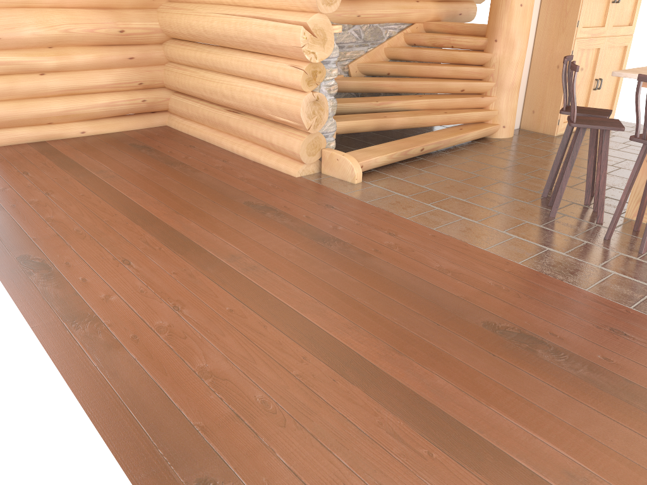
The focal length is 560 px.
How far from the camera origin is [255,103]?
623cm

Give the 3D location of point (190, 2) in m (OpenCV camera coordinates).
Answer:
(-1.69, -3.05, 7.12)

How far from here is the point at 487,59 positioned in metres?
7.53

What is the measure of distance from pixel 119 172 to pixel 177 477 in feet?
14.3

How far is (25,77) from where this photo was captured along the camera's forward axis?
676cm

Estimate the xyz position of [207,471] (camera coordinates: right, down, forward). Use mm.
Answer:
(-478, 945, 2312)

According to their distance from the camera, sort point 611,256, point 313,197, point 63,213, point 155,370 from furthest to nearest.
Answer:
point 313,197 > point 63,213 > point 611,256 > point 155,370

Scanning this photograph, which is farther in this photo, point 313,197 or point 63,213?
point 313,197

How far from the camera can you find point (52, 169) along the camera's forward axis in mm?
6023

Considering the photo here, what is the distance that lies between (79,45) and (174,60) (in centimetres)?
118

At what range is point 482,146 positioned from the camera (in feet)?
24.3

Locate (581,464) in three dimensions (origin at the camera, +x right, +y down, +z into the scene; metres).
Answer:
(1.10, 0.95, 2.40)

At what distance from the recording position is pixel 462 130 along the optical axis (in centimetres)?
734

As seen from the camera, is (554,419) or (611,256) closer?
(554,419)

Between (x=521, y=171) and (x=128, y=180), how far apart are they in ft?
14.1

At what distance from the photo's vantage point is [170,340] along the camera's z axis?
316 centimetres

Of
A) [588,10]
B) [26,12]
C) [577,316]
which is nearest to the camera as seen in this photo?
[577,316]

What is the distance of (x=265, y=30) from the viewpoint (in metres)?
5.71

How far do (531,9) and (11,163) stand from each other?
662cm

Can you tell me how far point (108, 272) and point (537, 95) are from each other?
664cm

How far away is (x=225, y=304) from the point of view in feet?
11.6

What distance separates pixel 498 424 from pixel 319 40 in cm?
413

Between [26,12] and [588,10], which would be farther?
[588,10]
